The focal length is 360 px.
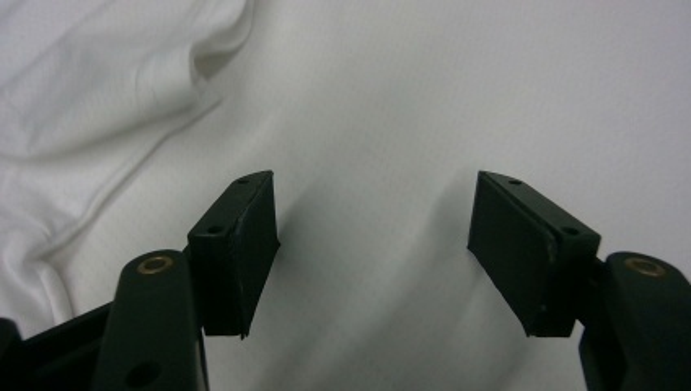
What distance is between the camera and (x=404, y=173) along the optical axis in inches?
5.54

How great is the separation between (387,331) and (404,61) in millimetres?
112

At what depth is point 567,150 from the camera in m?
0.142

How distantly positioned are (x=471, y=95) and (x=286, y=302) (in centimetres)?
11.3

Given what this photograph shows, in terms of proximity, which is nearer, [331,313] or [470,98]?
[331,313]

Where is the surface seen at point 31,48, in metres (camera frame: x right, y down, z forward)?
(-0.137, -0.064, 0.153)

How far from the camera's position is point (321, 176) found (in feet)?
0.467

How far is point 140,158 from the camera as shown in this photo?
0.467 feet

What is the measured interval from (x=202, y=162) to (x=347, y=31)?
8.5 cm

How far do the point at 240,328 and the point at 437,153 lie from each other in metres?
0.100

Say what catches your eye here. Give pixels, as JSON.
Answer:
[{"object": "folded sleeve", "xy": [105, 90]}]

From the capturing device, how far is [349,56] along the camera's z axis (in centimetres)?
15.5

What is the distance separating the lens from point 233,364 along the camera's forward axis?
0.413 feet

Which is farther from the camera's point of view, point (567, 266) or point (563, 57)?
point (563, 57)

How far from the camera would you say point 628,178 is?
0.138 meters

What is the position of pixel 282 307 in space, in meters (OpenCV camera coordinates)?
(-0.023, 0.041, 0.130)

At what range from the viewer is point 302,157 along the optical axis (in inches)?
5.71
